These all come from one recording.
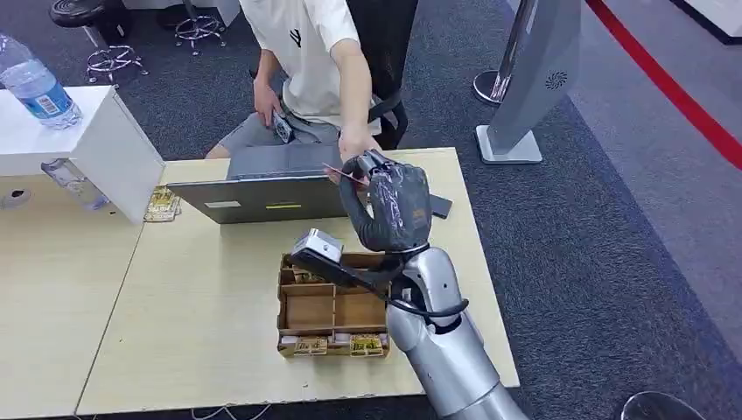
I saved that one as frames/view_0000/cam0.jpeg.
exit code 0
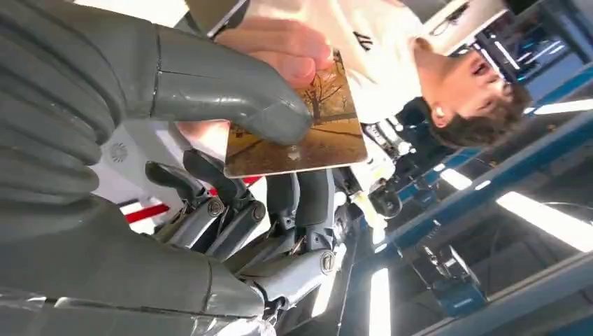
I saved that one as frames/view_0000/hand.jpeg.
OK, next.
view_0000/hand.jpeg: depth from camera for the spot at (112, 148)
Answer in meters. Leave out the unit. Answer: 1.34
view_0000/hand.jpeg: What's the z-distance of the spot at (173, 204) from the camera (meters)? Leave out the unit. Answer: 1.43
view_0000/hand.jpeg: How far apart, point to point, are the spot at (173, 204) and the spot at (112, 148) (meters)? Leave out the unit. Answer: 0.36
